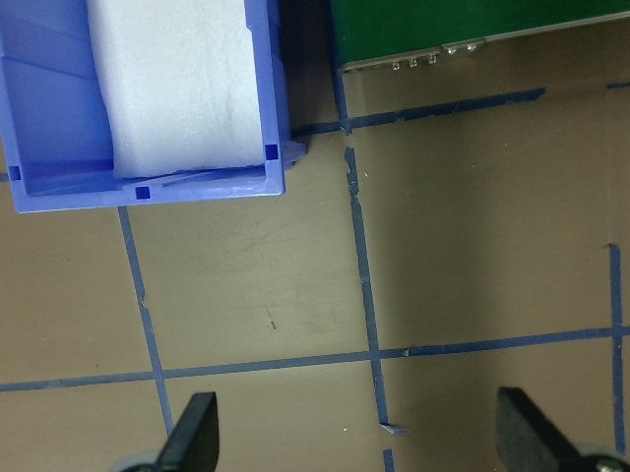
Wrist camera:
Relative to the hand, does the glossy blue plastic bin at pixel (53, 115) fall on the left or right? left
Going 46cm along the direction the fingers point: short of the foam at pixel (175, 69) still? no
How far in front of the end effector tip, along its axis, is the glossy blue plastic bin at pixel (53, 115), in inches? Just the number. 8.3
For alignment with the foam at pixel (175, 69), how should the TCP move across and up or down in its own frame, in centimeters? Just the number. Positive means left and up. (13.9, 17.7)
